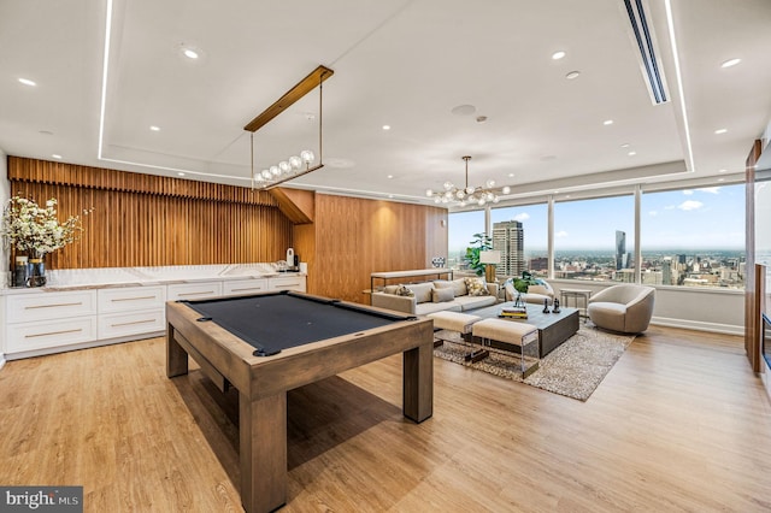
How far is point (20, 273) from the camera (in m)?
4.223
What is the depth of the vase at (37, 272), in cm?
429.7
